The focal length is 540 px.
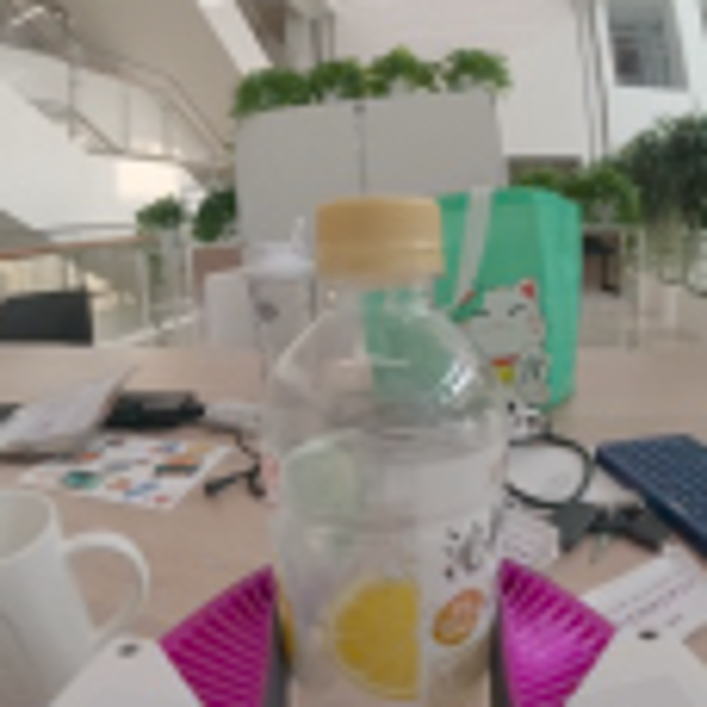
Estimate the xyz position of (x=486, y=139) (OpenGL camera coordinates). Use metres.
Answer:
(0.723, 1.182, -2.768)

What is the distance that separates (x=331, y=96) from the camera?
297.8 cm

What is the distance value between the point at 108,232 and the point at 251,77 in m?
2.764

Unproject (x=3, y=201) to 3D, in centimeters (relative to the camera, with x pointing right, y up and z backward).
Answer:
(-287.9, 122.3, -361.0)

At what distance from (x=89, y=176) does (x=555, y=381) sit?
5.359 meters

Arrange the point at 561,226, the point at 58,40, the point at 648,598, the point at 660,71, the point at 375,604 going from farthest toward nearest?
the point at 660,71 > the point at 58,40 > the point at 561,226 > the point at 648,598 > the point at 375,604

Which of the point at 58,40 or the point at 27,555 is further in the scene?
the point at 58,40

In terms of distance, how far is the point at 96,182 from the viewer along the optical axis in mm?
4839

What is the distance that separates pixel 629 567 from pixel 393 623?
28.0cm

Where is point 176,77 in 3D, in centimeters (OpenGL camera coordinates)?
(-237.7, 361.7, -622.6)

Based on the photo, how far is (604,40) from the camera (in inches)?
237.51

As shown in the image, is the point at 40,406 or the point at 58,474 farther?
the point at 40,406

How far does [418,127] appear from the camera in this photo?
2.837 m

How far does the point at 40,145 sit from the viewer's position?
403.1 cm

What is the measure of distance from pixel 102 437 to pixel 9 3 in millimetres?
6672

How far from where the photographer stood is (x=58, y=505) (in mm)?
441

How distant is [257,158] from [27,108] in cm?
269.1

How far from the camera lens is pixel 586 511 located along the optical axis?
372 mm

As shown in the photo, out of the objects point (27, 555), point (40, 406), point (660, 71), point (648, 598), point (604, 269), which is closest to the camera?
point (27, 555)

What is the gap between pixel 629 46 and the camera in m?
5.885

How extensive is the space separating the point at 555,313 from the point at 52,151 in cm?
507.0

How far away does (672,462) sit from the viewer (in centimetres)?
42.3

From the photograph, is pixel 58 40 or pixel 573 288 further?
pixel 58 40
